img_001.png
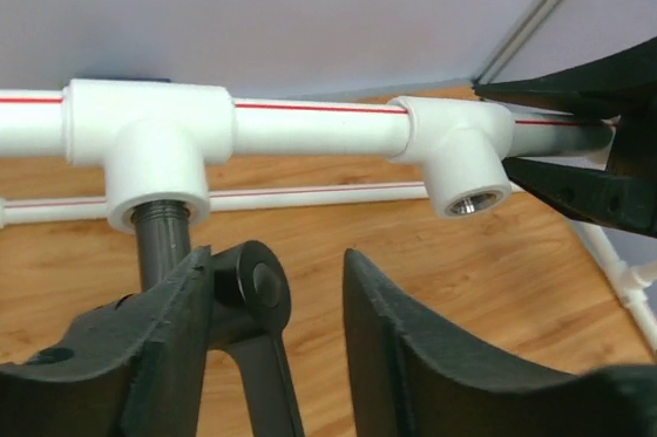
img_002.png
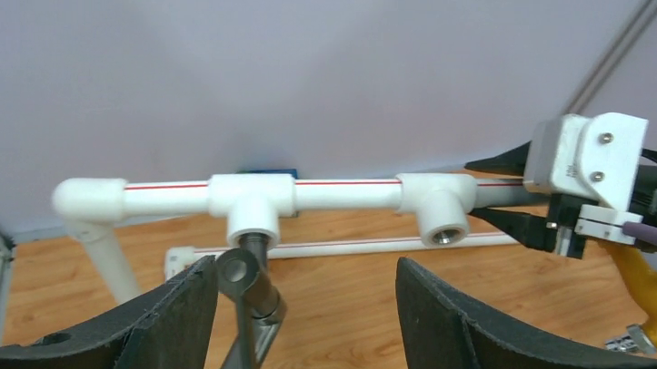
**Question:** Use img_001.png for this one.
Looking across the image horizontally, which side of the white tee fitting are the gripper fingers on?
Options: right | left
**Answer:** left

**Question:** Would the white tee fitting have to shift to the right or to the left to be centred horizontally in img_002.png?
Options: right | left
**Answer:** left

